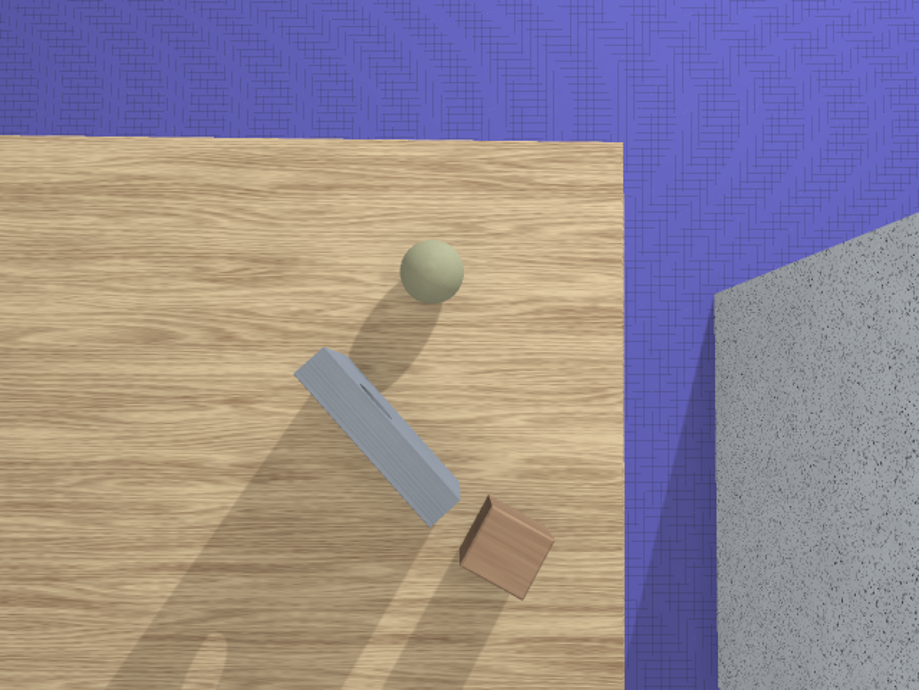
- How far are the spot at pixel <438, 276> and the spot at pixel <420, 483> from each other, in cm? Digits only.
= 14.0
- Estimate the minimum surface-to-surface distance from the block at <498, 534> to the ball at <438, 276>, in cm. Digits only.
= 13.3
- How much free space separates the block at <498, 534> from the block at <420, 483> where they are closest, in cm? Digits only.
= 2.1
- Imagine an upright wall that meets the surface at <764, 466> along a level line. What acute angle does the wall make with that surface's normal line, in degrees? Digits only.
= 90
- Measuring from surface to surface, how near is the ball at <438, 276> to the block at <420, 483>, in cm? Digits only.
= 5.9
